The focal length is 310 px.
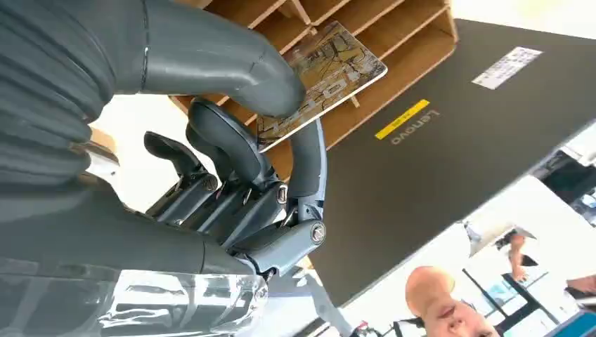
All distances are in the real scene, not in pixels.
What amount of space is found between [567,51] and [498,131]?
4.49 inches

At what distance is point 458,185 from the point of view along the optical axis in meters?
0.272

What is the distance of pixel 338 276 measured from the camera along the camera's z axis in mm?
275

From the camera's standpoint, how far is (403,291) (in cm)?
83.5

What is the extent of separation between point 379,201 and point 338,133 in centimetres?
9.4

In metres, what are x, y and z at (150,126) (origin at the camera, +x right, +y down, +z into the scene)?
(-0.147, -0.045, 0.300)

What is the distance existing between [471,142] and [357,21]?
6.48 inches

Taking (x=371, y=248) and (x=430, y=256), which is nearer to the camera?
(x=371, y=248)

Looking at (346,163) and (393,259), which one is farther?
(346,163)

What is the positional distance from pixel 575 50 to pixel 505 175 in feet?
0.527

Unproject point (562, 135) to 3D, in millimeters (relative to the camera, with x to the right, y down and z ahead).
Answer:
(221, -30, 252)

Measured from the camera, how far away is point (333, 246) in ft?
0.974

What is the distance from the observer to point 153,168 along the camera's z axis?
0.341 metres

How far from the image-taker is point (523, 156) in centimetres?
25.8

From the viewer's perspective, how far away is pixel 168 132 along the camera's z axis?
316 mm

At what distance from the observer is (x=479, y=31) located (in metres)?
0.383
